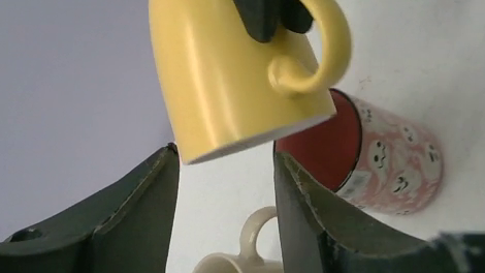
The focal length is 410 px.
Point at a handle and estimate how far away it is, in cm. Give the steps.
Position in the image: (252, 229)
Edges: (247, 260), (264, 208)
Size in the image = √((264 − 247)² + (260 − 208)²) = 55 px
True size ≈ 4.3 cm
Distance from the camera = focal length × true size ÷ size in the image = 410 × 4.3 ÷ 55 = 32.1 cm
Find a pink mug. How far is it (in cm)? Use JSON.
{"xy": [374, 156], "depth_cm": 27.5}
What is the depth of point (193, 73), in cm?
17.6
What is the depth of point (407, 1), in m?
0.404
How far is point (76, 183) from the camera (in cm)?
66.3
